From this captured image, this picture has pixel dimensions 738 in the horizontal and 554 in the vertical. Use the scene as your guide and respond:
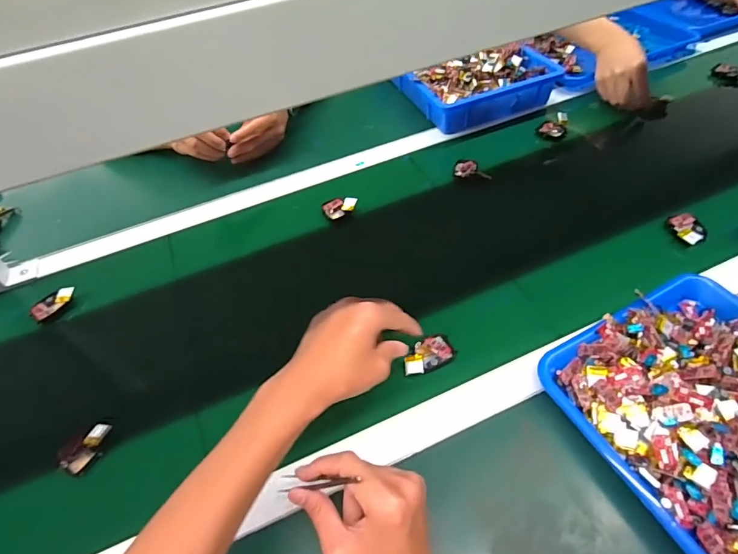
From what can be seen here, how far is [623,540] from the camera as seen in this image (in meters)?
0.38

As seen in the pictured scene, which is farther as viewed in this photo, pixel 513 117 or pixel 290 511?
pixel 513 117

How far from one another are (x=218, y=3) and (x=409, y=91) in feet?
2.29

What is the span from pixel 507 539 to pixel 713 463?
0.19 meters

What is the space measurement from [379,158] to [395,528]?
0.56m

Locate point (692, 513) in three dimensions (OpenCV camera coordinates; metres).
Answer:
(0.272, 0.198, 0.377)

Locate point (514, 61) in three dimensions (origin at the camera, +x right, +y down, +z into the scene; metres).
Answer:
(0.272, -0.405, 0.796)

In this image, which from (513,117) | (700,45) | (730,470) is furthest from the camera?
(700,45)

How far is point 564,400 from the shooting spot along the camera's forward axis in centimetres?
42.6

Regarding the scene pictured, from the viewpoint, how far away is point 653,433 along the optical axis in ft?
1.28

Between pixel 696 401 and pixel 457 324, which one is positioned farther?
pixel 457 324

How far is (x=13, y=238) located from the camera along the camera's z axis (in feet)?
2.23

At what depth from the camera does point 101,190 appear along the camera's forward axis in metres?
0.72

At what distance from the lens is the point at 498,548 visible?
381mm

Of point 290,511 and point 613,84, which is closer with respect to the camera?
point 290,511

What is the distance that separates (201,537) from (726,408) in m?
0.46

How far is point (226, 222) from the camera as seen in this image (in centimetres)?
67.5

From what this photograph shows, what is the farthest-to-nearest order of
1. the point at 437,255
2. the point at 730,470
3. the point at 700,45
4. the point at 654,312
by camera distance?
the point at 700,45, the point at 437,255, the point at 654,312, the point at 730,470

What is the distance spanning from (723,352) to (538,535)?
250mm

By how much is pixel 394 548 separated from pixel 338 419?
153 millimetres

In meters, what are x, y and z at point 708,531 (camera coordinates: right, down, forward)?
(0.276, 0.205, 0.364)

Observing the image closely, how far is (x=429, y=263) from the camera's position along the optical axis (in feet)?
2.24

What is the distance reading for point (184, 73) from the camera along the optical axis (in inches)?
5.94
